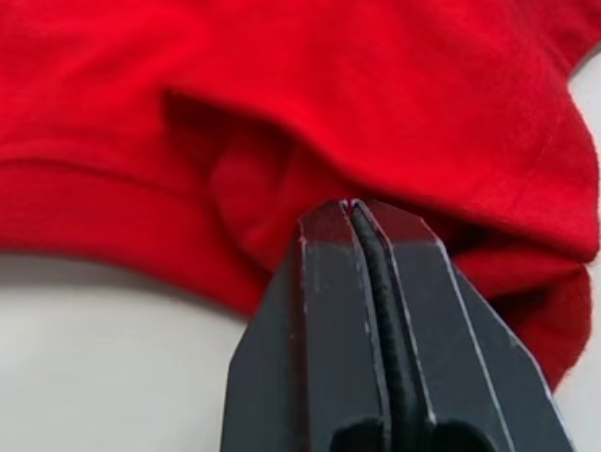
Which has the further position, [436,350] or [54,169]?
[54,169]

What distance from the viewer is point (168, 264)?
0.113 metres

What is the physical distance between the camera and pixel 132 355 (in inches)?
4.76

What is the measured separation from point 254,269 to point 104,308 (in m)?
0.032

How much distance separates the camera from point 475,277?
0.344 ft

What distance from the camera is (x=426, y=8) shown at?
0.399 ft

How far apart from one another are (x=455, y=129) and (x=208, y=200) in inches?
1.81

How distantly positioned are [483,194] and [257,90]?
43mm

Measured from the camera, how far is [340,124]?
11.0cm

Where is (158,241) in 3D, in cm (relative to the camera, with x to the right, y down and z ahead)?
(-2.5, 0.3, 11.4)

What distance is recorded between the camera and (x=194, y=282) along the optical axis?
0.112 metres

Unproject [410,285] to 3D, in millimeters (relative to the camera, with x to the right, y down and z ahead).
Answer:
(12, 6, 69)

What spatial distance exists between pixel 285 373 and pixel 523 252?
0.058 meters

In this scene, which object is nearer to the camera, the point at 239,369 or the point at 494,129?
the point at 239,369

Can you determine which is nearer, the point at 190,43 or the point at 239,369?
the point at 239,369

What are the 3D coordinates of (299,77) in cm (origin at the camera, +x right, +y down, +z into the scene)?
(0.0, -2.7, 11.5)

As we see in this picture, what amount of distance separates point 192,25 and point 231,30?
0.053ft

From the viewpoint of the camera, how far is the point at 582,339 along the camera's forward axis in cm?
11.0

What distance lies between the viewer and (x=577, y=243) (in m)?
0.105

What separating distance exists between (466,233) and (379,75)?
33 mm

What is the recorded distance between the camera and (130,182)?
117 millimetres
